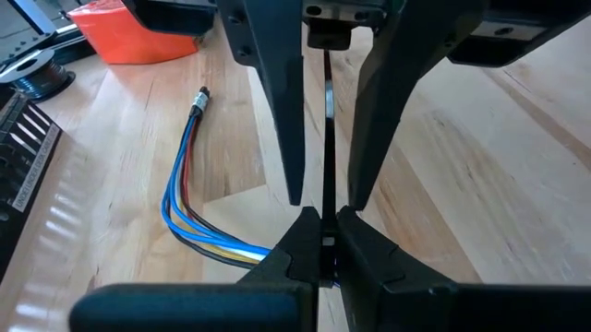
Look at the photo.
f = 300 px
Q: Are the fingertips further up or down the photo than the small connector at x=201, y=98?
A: down
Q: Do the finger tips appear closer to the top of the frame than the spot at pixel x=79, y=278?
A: yes
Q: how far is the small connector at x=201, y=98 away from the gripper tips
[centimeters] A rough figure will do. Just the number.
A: 20
